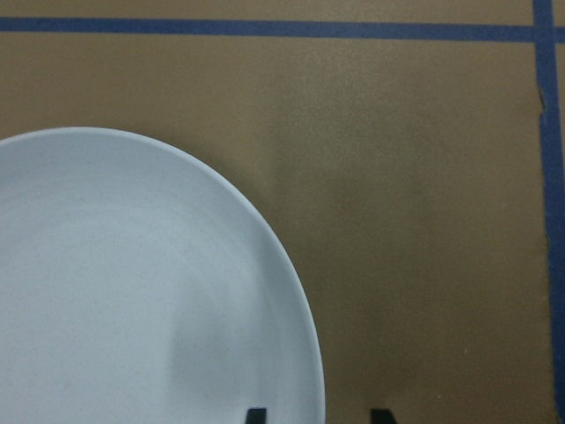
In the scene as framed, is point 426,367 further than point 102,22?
No

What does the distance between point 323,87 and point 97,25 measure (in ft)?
0.447

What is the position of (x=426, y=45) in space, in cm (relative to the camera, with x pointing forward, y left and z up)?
(21.3, -7.5, 8.7)

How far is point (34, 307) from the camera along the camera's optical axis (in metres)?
0.191

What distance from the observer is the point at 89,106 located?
0.727 ft

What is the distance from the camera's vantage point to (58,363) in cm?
18.4

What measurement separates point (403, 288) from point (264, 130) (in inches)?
4.02

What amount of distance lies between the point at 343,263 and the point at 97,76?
0.549 feet

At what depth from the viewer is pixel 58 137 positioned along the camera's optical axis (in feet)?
0.625

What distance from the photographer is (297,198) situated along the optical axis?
19.8 centimetres

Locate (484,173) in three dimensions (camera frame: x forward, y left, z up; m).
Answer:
(0.193, -0.096, 0.018)

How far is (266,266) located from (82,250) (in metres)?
0.091

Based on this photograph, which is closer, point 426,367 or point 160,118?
point 426,367

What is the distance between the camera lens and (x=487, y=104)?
202mm

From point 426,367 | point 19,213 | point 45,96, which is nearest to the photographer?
point 426,367

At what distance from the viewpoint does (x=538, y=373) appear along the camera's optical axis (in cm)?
17.0

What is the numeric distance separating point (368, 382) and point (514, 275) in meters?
0.080

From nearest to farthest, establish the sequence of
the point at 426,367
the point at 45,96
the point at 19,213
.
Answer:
the point at 426,367 → the point at 19,213 → the point at 45,96

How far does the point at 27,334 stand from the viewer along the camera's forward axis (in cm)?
18.8

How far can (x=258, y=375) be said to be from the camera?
0.572 feet

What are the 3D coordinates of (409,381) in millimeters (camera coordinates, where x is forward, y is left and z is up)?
(174, -54, -72)

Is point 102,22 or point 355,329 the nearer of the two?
point 355,329

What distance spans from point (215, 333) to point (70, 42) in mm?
184
